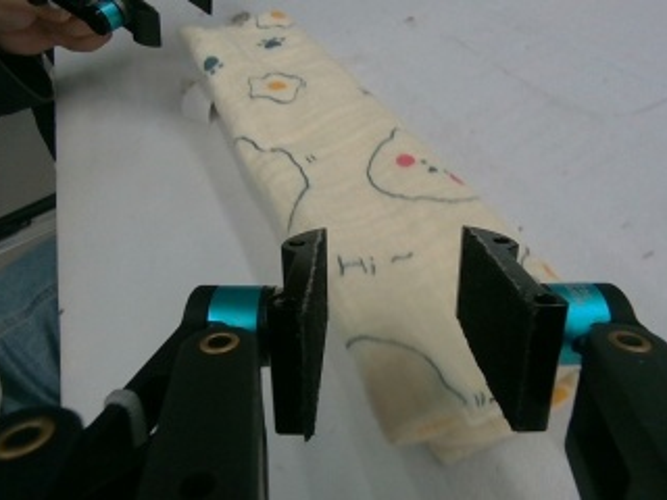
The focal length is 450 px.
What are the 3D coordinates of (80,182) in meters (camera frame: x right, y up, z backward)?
(-0.161, 0.043, -0.293)

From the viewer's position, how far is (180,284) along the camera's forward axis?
0.212m

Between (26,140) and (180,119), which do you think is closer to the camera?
(180,119)

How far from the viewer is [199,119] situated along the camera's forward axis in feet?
0.976

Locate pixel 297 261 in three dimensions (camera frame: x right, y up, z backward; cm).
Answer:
(-0.7, -0.2, -8.8)

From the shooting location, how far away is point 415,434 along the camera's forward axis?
13.6cm

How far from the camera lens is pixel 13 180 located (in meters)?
1.570

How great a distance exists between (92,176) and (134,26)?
3.85 inches

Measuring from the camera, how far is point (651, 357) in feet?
0.196

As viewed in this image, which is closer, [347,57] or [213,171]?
[213,171]

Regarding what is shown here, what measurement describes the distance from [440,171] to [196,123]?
17.5cm

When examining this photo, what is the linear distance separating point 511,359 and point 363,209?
0.384 ft

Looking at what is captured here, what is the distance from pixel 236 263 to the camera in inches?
8.28

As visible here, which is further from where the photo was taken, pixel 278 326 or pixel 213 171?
pixel 213 171

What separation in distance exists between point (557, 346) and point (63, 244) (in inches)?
10.42

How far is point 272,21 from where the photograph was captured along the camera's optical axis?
0.309 metres

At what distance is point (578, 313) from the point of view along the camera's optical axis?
73 mm

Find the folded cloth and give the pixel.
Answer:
(365, 196)
